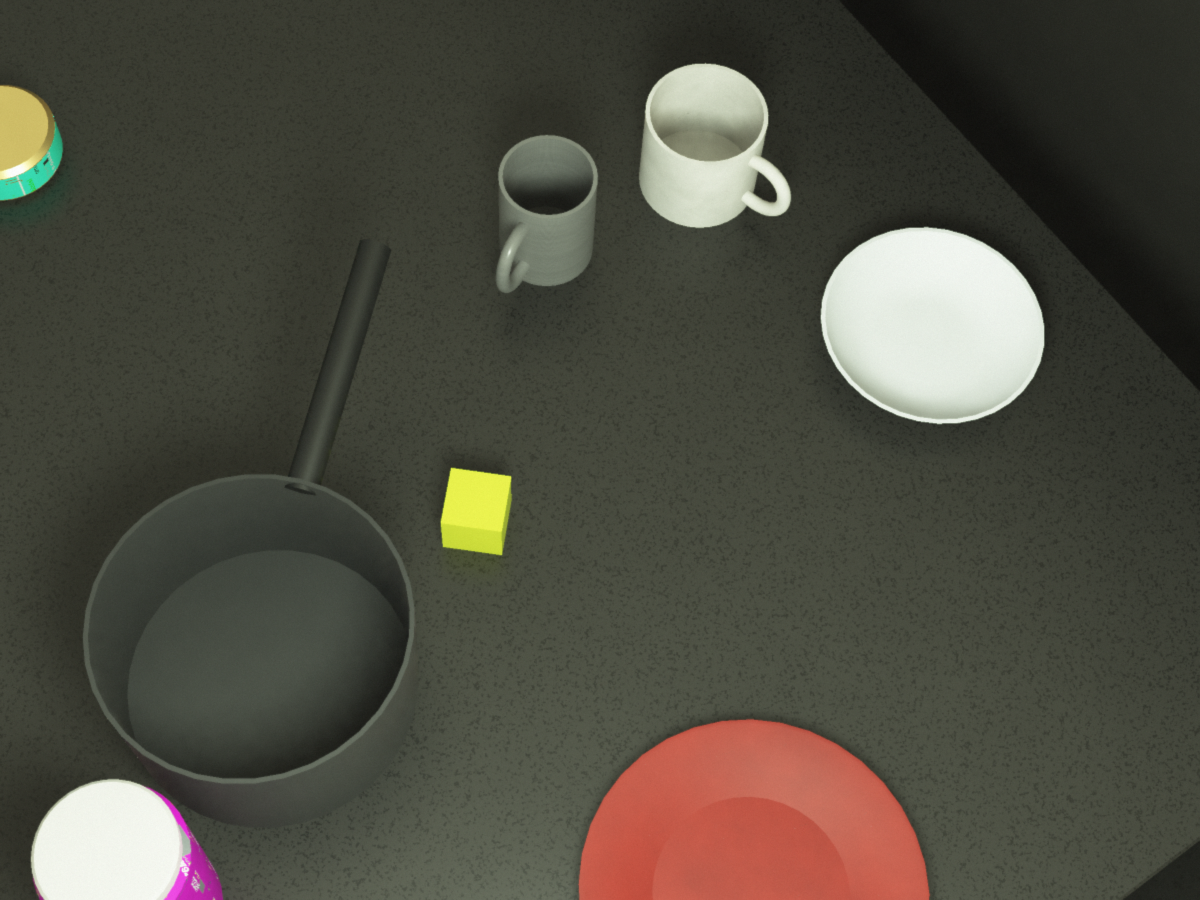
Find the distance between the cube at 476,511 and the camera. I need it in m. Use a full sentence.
The z-distance from the camera to the cube at 476,511 is 1.26 meters.
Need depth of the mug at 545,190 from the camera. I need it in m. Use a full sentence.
Along the camera's viewing axis, the mug at 545,190 is 1.39 meters out.
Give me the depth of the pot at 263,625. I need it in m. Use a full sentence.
From the viewpoint of this photo, the pot at 263,625 is 1.25 meters away.
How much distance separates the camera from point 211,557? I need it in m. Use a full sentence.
Seen from the camera, point 211,557 lies at a depth of 1.26 meters.
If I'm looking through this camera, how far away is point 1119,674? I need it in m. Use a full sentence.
Seen from the camera, point 1119,674 lies at a depth of 1.27 meters.
